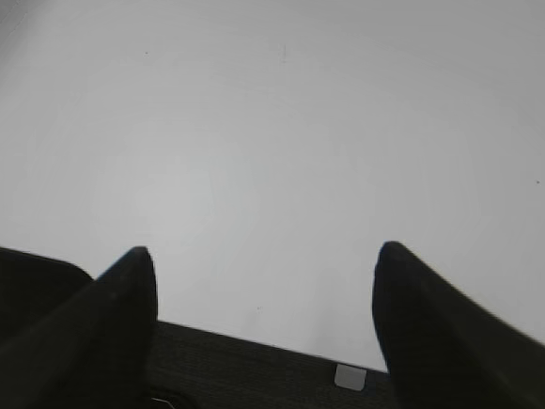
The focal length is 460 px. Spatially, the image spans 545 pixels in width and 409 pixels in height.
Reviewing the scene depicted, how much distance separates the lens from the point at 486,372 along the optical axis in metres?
0.069

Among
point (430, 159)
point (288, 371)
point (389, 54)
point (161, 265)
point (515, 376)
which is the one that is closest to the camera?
point (515, 376)

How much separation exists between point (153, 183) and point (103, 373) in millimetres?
266

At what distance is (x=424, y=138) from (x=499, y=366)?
1.021 feet

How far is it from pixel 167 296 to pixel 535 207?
0.271m

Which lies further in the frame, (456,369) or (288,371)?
(288,371)

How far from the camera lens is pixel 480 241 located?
33.1 cm

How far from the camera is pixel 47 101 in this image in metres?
0.367

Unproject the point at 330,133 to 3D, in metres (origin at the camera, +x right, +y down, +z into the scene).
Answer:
(0.045, -0.056, 0.360)

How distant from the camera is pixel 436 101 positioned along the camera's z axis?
0.372 meters

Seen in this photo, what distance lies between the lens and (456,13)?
405 millimetres

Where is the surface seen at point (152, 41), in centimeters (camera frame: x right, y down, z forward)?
(-10.2, -13.9, 39.0)

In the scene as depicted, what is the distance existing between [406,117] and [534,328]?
0.174 m

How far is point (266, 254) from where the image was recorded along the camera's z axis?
32.5 centimetres

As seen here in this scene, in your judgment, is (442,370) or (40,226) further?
(40,226)

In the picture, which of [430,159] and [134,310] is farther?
[430,159]

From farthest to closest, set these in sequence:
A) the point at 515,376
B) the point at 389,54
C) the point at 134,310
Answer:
the point at 389,54, the point at 134,310, the point at 515,376

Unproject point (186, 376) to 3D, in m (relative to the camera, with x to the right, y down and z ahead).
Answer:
(-0.168, 0.336, 0.925)

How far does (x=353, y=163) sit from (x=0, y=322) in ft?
0.869

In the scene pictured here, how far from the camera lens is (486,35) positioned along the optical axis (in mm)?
397

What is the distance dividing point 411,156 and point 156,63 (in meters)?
0.221

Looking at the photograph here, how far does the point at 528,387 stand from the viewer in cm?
6.4

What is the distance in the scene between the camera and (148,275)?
112 mm
